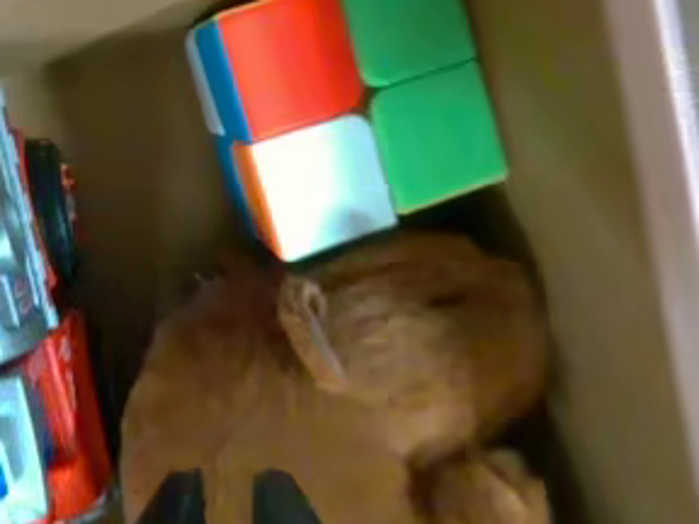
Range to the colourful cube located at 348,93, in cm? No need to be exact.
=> ~15 cm
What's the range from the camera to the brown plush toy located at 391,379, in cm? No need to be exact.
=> ~15 cm
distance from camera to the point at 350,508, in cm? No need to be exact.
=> ~15 cm
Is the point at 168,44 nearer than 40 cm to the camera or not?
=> yes
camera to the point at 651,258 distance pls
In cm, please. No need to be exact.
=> ~13 cm
